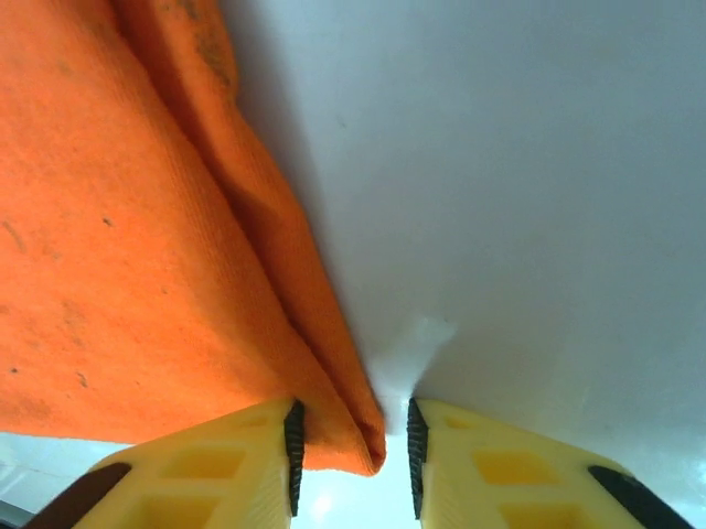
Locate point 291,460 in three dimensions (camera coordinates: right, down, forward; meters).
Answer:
(-0.011, 0.036, 0.080)

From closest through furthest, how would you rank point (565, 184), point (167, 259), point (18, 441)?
point (565, 184)
point (167, 259)
point (18, 441)

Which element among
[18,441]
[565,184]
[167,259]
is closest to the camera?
[565,184]

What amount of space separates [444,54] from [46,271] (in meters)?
0.098

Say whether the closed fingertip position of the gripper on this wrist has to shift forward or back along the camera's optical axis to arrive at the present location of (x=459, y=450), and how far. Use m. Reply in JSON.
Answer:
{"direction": "back", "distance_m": 0.025}

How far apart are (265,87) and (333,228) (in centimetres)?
2.5

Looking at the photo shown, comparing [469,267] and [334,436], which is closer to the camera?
[469,267]

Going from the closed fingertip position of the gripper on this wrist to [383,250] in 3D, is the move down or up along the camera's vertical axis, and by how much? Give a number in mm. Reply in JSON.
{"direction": "up", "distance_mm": 36}

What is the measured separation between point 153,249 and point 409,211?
4.8cm

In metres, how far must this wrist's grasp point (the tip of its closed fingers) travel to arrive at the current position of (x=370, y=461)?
0.010

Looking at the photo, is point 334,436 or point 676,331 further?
point 334,436

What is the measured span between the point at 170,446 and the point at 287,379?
25 millimetres

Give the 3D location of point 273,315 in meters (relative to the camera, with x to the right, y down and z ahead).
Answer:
(-0.014, 0.009, 0.080)

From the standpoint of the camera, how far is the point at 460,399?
8.5 centimetres

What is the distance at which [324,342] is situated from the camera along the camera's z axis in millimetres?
84

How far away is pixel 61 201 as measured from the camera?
8.3cm

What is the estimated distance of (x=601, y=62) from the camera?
5.0 centimetres

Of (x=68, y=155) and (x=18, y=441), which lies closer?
(x=68, y=155)

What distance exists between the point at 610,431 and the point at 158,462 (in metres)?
0.075

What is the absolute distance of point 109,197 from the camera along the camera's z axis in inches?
3.03

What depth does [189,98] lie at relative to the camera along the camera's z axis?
0.063 m

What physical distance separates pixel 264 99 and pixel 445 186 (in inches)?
1.25

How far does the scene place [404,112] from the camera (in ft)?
0.202

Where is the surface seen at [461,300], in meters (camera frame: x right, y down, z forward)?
(0.019, 0.006, 0.074)

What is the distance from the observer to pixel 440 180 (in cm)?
6.5

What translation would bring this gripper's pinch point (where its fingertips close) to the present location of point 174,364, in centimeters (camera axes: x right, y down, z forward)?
(-4.2, -1.1, 0.6)

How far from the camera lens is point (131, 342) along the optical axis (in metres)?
0.102
